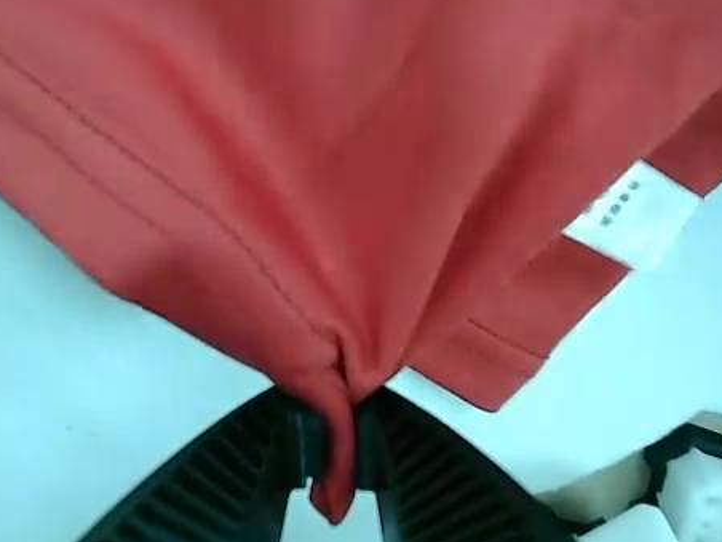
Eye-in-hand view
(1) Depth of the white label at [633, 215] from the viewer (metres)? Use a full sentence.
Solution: Looking through the camera, the white label at [633, 215] is about 0.174 metres away.
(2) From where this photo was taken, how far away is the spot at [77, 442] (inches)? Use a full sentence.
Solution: Relative to the camera, the spot at [77, 442] sits at a depth of 7.8 inches.
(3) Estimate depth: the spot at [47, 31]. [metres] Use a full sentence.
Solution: Along the camera's viewing axis, the spot at [47, 31] is 0.133 metres out.
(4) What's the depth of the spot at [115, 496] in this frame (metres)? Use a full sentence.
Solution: Measured from the camera, the spot at [115, 496] is 0.210 metres away.
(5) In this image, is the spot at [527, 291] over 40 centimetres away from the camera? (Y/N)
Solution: N
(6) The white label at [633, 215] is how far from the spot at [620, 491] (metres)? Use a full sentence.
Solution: The distance separating the spot at [620, 491] and the white label at [633, 215] is roughly 0.107 metres.
